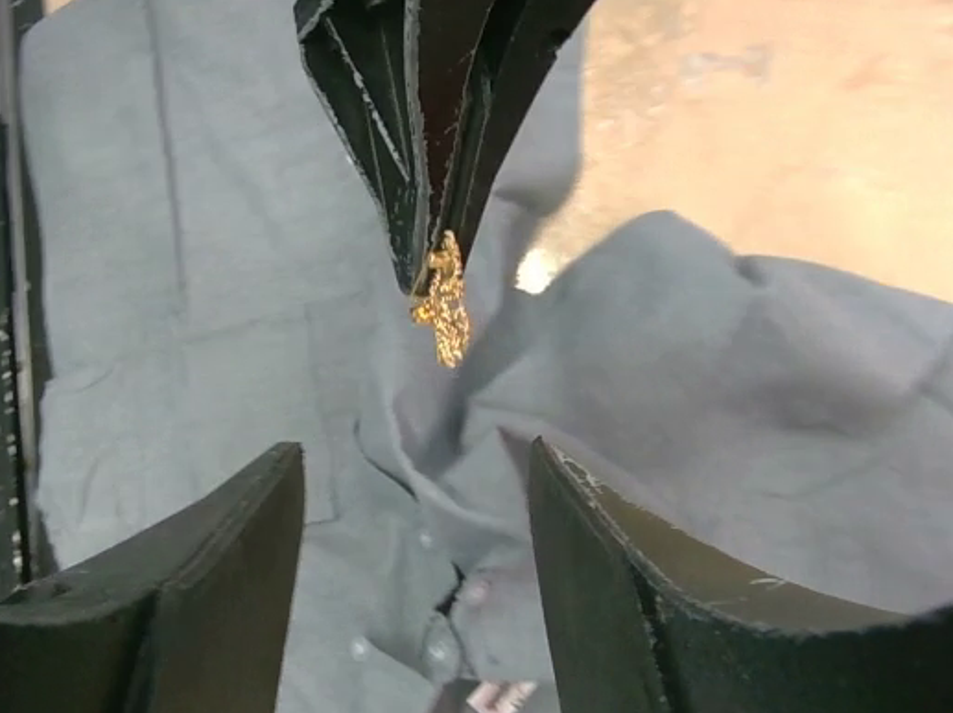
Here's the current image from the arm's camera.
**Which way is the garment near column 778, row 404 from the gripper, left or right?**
I'd say right.

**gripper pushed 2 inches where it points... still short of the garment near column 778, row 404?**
Yes

